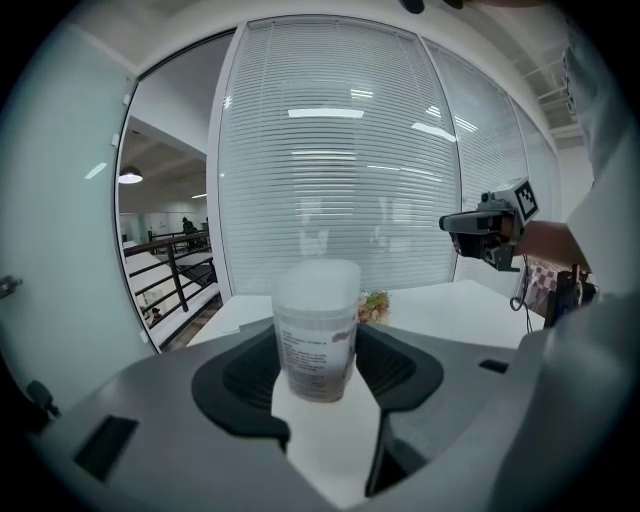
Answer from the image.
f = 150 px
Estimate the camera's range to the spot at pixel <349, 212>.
about 568 mm
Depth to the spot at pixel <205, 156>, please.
about 1707 mm
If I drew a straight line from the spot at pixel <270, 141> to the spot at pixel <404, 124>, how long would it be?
about 584 mm
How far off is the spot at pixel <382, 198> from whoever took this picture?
about 565 mm
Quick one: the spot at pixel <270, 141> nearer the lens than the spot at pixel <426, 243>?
yes
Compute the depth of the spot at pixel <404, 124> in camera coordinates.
about 495 mm
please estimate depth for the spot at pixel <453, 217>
about 190 mm
